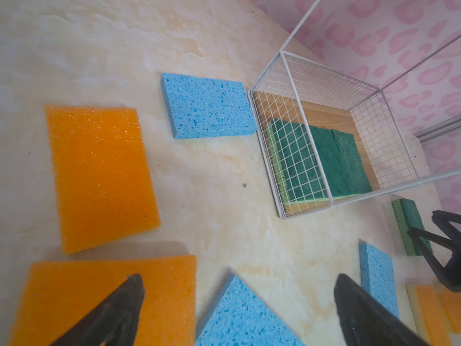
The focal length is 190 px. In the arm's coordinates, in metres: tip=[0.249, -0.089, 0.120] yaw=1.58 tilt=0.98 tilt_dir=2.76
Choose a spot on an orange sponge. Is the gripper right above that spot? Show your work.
Orange sponge: pixel (56, 295)
Going straight down, the gripper lands at: (179, 277)
Gap right in the picture: about -0.081 m
Gap up in the picture: about -0.007 m
Picture right, in the arm's axes = (cos(yaw), sin(yaw)) = (cos(1.58), sin(1.58)) = (-0.009, 1.000)
Picture up, in the arm's axes = (-sin(yaw), cos(yaw)) = (-1.000, -0.009)
Move = gap right * picture right + gap up * picture up = -0.081 * (-0.009, 1.000) + (-0.007) * (-1.000, -0.009) = (0.008, -0.081) m
New position = tip + move = (0.249, -0.089) + (0.008, -0.081) = (0.257, -0.170) m
Length of the move = sqrt(0.008^2 + (-0.081)^2) = 0.081 m
Lined up (within 0.02 m)? 0.081 >= 0.02, so no
